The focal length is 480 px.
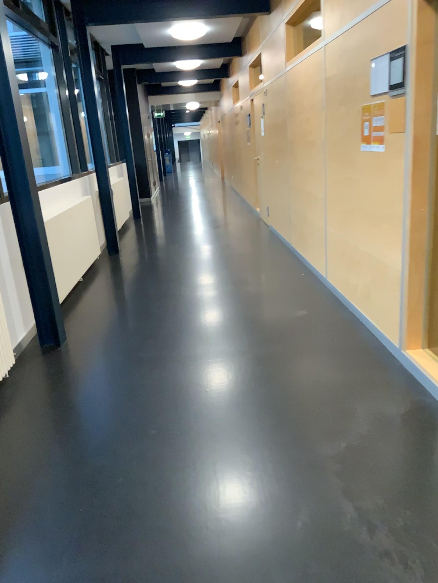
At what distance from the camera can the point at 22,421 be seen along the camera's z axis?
8.63 feet

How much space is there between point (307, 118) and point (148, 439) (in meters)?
3.47

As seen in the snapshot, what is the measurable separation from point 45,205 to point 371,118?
2.93 meters

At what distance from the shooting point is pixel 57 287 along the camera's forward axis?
441 cm

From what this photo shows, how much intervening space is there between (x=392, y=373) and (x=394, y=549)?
4.26 feet

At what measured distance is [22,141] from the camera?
337 cm

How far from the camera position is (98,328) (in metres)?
3.92

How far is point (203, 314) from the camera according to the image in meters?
4.02

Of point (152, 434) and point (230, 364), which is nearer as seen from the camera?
point (152, 434)

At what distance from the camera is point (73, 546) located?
1.78 m

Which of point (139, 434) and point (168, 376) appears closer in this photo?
point (139, 434)

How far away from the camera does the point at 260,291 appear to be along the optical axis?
4.47m

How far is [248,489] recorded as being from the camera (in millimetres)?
2002

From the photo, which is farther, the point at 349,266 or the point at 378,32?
the point at 349,266

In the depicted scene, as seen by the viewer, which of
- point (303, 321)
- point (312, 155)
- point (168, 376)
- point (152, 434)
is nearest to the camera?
point (152, 434)

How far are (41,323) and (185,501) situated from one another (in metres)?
2.12

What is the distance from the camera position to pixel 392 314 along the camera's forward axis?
304 centimetres

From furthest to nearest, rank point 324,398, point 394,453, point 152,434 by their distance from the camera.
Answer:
point 324,398 > point 152,434 > point 394,453

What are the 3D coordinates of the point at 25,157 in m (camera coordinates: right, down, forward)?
(-1.35, -0.90, 3.40)

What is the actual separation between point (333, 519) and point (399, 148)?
1966mm

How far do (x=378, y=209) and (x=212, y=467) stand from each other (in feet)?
6.34

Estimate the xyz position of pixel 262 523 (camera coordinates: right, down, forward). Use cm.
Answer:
(17, 90, 182)

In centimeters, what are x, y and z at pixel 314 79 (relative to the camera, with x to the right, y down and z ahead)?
(86, -182, 429)
